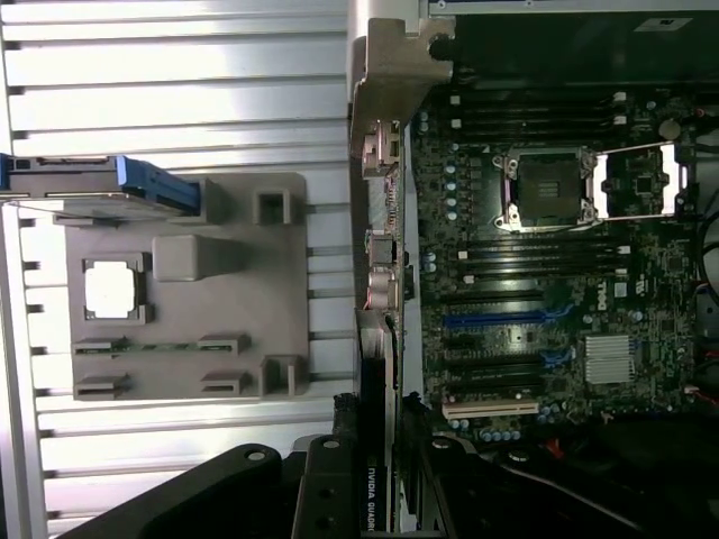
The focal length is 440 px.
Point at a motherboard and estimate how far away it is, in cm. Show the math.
Pixel: (557, 193)
Edge pixels: (548, 427), (557, 90)
Apparent span = √((557 − 548)² + (427 − 90)²) = 337 px
Actual span ≈ 30.9 cm
Distance from the camera = focal length × actual span ÷ apparent span = 440 × 30.9 ÷ 337 = 40.3 cm
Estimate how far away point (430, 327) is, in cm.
40.6
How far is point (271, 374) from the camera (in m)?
0.393
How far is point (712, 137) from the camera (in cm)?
42.2
